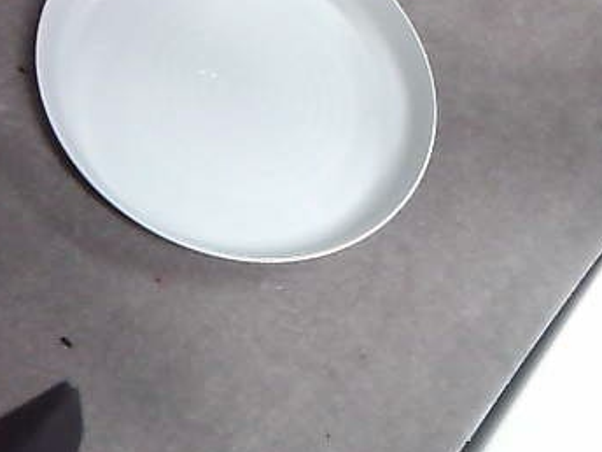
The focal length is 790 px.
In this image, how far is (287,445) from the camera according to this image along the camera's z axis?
33.4 centimetres

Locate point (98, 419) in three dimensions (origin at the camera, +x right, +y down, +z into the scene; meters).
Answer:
(-0.078, 0.075, 0.317)

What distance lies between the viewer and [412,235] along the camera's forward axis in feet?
1.273

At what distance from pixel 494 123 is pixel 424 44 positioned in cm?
5.8

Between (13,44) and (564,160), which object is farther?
(564,160)

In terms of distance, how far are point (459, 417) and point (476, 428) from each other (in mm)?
11

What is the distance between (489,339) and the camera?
380 millimetres

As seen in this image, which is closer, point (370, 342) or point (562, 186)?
point (370, 342)

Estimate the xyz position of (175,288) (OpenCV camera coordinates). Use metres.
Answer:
(-0.053, 0.026, 0.344)

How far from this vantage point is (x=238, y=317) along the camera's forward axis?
0.348 m

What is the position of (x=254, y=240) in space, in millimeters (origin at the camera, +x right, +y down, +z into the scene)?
(-21, 7, 358)

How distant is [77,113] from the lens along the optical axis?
352 mm

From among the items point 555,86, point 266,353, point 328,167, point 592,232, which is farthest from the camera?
point 555,86

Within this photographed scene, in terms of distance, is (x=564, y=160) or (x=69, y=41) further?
(x=564, y=160)

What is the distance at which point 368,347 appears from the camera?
1.182ft

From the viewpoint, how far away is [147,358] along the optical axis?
331 mm

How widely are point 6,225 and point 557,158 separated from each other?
28.2cm

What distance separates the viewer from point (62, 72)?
13.92 inches

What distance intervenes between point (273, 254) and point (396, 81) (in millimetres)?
121

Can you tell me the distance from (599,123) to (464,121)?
90 millimetres

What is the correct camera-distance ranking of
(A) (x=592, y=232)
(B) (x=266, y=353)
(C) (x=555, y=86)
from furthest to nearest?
(C) (x=555, y=86) → (A) (x=592, y=232) → (B) (x=266, y=353)

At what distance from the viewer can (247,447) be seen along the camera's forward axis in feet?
1.082

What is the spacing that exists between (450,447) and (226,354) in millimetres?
109
